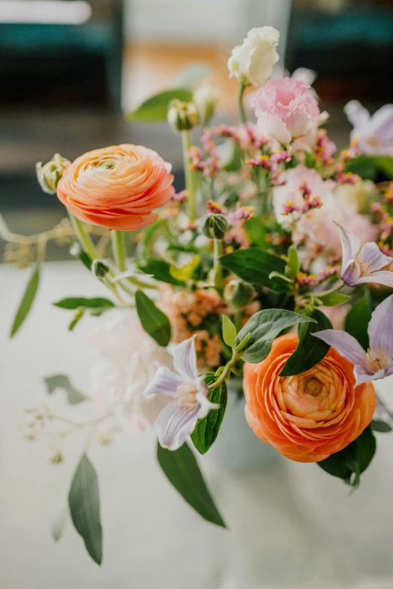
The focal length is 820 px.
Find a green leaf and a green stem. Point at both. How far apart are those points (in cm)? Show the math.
Green leaf: at (86, 508), depth ~ 47.2 cm
Green stem: at (189, 174), depth ~ 51.4 cm
Offset across the image ~ 20.8 cm
Depth offset = 51.4 - 47.2 = 4.2 cm
Total distance = sqrt(offset across the image**2 + depth offset**2) = sqrt(20.8**2 + 4.2**2) = 21.2 cm
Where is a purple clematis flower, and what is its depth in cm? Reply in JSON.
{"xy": [181, 397], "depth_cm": 39.1}
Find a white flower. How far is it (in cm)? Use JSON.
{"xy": [126, 368], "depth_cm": 47.9}
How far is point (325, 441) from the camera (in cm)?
41.0
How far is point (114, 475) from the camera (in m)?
0.55
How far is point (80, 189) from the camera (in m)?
0.41
